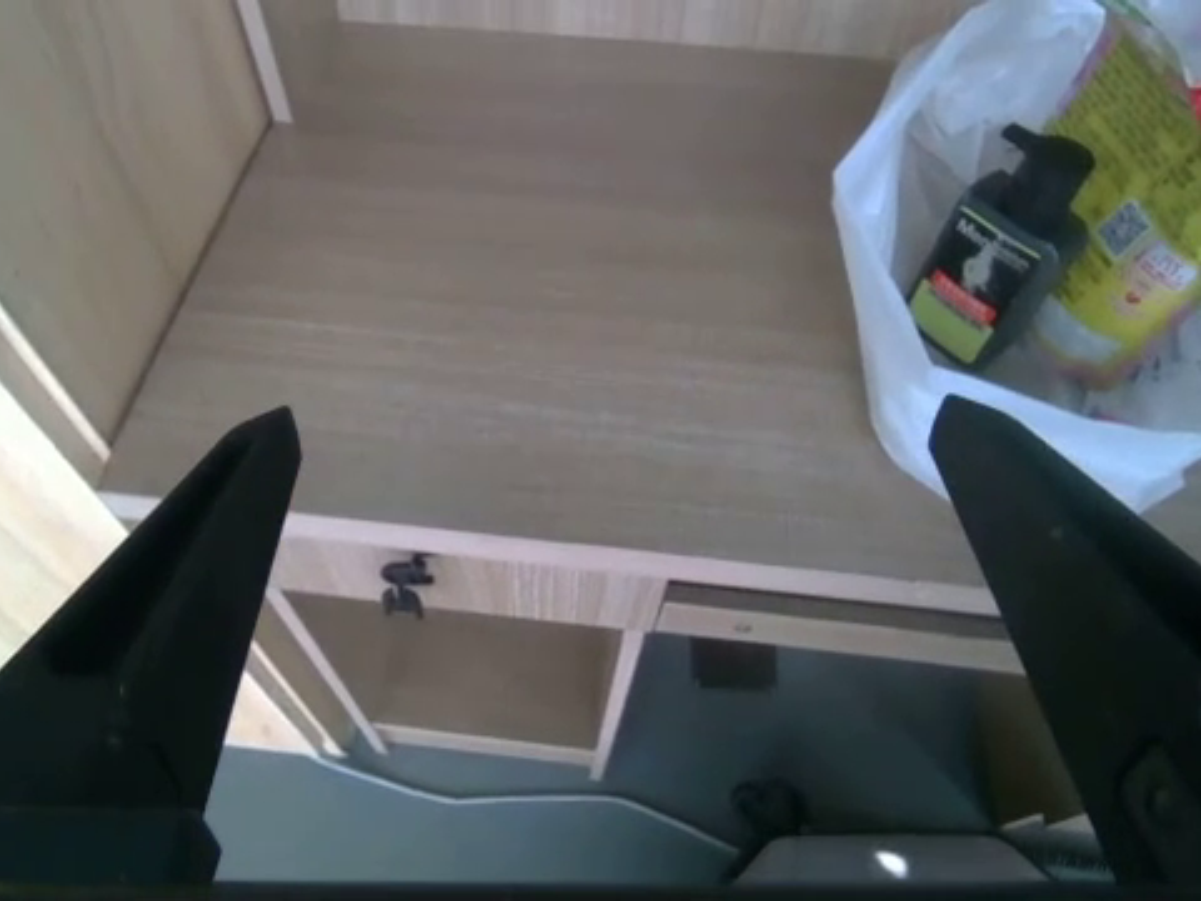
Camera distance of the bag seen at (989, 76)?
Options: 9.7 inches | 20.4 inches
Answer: 20.4 inches
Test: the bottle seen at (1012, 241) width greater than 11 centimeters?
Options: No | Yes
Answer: No
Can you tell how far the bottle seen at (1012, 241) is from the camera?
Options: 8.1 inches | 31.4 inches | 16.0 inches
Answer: 16.0 inches
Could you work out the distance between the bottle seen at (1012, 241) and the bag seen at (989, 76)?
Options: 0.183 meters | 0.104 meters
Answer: 0.183 meters
